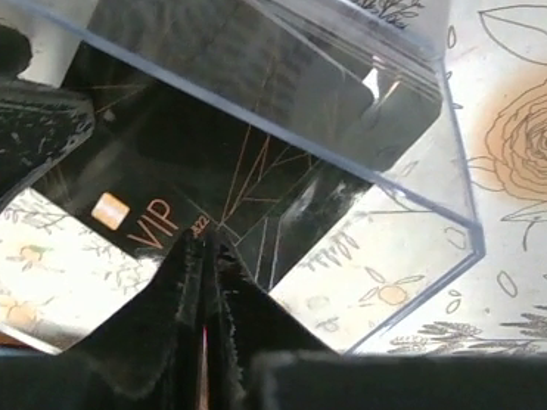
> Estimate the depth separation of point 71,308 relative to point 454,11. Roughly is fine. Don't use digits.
four inches
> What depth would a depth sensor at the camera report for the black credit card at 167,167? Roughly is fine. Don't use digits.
six inches
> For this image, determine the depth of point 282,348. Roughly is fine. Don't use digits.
three inches
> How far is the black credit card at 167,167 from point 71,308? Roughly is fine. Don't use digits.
five inches
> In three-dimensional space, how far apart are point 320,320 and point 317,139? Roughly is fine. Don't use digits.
five inches
